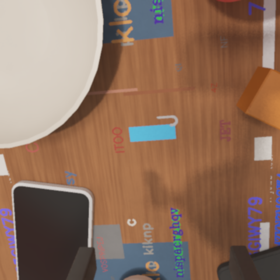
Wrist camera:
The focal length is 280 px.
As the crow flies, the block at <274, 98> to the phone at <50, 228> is 21.5 centimeters.
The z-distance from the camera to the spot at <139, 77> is 21.6 centimeters.
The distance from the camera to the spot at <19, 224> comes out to 26.1 centimeters.
